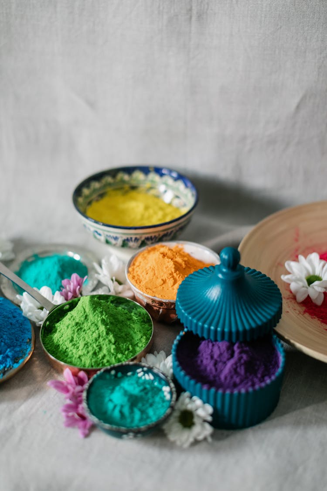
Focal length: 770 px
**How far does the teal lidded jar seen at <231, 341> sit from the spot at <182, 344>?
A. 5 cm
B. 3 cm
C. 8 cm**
A. 5 cm

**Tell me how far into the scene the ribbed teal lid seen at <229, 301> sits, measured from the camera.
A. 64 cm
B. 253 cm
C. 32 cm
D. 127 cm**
A. 64 cm

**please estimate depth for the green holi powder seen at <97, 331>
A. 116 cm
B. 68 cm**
B. 68 cm

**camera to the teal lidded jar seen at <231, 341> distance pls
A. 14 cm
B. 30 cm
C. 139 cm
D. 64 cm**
D. 64 cm

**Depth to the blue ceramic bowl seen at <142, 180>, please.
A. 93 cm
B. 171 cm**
A. 93 cm

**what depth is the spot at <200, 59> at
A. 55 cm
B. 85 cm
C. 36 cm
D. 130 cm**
B. 85 cm

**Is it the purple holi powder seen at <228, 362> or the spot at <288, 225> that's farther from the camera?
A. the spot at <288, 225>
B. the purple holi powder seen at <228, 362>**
A. the spot at <288, 225>

